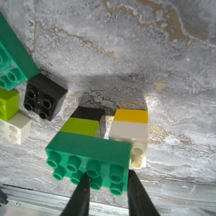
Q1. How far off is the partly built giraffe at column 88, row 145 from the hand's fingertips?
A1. 3.2 cm

